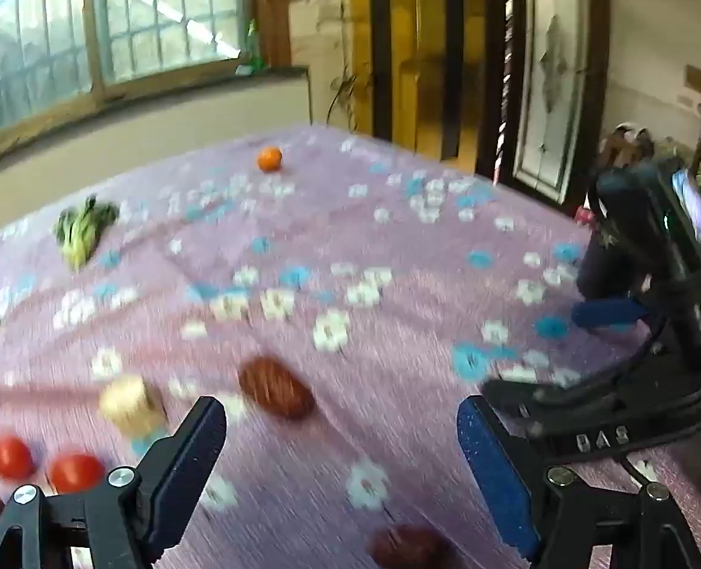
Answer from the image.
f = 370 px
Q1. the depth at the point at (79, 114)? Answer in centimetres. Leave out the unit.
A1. 98.8

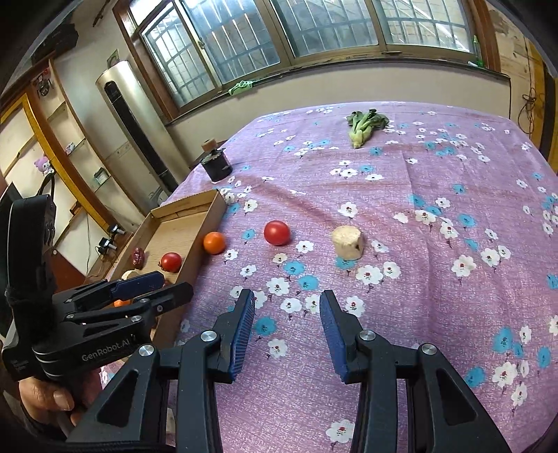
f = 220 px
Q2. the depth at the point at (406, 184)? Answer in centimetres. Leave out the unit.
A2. 25.0

